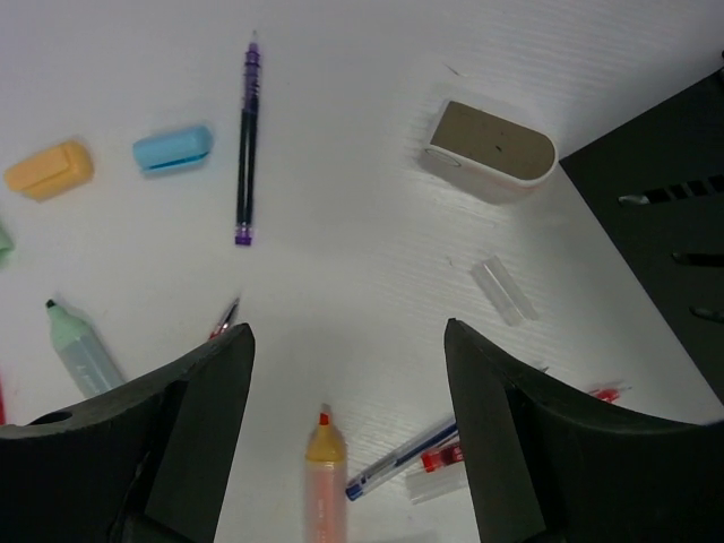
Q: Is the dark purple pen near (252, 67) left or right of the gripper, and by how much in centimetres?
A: 5.7 to the left
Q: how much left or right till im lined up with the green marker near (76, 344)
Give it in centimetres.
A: 16.8 to the left
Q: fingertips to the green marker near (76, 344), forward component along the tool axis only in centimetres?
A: 5.9
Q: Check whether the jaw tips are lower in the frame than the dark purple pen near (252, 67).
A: yes
